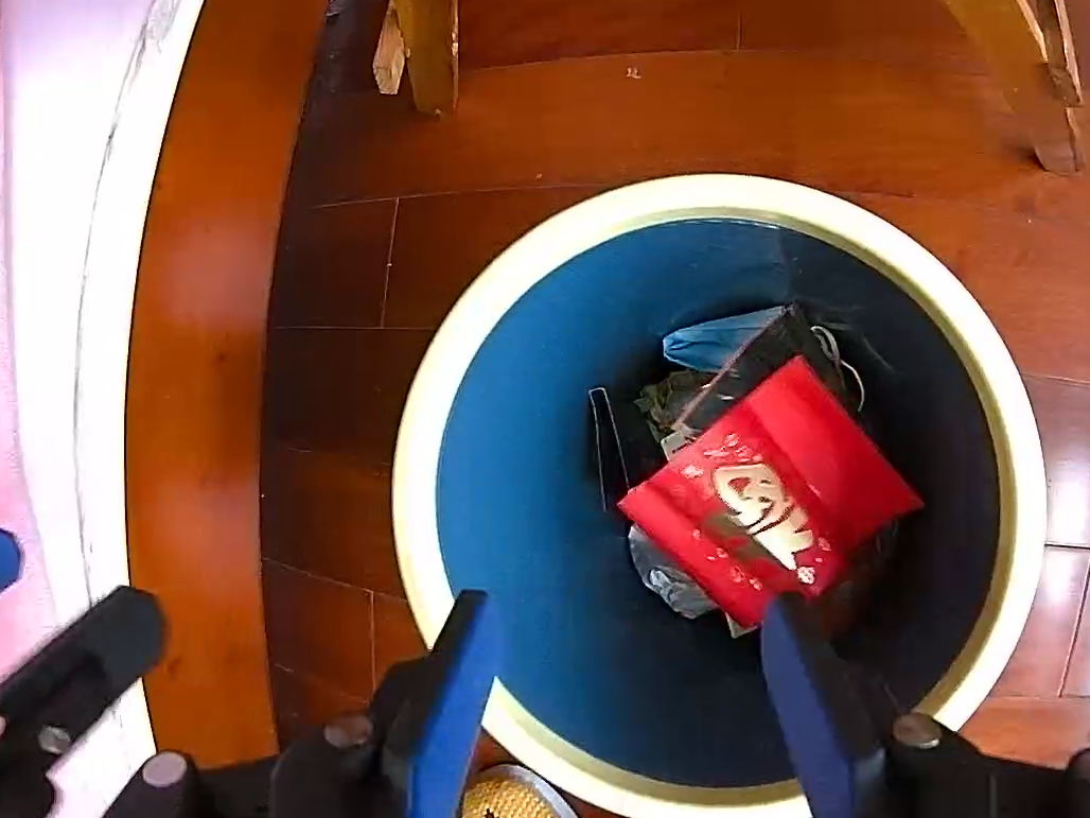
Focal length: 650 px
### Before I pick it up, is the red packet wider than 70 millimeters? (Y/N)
Y.

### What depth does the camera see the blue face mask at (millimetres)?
386 millimeters.

